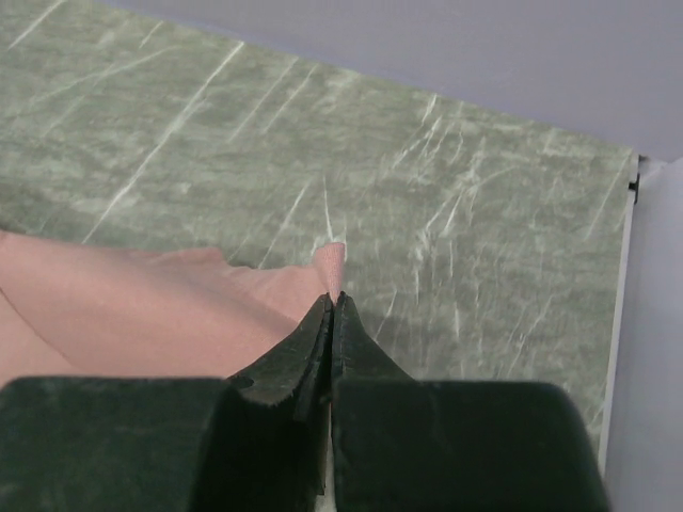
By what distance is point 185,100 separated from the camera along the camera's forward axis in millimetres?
322

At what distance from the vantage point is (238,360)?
25.3 cm

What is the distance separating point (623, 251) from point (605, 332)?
0.211 feet

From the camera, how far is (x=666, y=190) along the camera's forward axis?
0.329 metres

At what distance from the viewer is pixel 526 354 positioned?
0.289m

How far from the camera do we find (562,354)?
29.0cm

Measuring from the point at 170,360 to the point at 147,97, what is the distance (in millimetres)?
203

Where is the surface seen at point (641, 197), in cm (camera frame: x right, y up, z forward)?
(23.0, 4.4, 32.7)

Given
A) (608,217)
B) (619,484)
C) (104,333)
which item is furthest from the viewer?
(608,217)

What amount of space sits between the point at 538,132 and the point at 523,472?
351 mm

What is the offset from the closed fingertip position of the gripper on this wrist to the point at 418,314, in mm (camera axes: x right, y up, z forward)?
(53, -23, 143)

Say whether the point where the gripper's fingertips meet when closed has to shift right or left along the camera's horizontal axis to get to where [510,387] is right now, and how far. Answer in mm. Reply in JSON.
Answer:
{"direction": "right", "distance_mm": 18}

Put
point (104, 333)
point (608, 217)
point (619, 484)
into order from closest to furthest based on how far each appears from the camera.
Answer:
point (104, 333), point (619, 484), point (608, 217)

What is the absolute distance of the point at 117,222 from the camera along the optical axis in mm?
296

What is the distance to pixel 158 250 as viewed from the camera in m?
0.293

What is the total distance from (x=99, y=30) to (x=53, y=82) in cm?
5.6

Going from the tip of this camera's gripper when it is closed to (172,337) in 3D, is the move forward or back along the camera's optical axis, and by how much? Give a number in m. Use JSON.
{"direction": "forward", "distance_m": 0.103}

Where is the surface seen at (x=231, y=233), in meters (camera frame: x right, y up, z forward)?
(-0.084, 0.015, 0.299)

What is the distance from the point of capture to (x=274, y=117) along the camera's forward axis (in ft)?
1.058

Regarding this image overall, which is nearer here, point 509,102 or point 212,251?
point 212,251

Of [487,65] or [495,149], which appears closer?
[487,65]

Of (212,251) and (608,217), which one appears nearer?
(212,251)

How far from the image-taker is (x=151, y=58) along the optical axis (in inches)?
12.99

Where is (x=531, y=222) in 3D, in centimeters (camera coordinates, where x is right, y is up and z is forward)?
(13.7, 2.4, 31.3)

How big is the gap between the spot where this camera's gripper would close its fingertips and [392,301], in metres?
0.149

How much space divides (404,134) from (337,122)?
0.053m

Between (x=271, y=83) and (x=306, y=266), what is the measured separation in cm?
15.0
